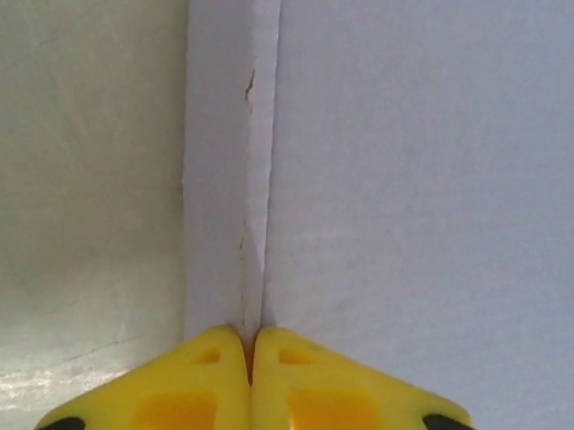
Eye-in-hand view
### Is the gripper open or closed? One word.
closed

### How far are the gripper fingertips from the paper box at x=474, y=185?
approx. 0.057m

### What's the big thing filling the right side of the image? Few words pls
pale white-grey cardboard, likely a box

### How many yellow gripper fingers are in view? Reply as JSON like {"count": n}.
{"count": 2}

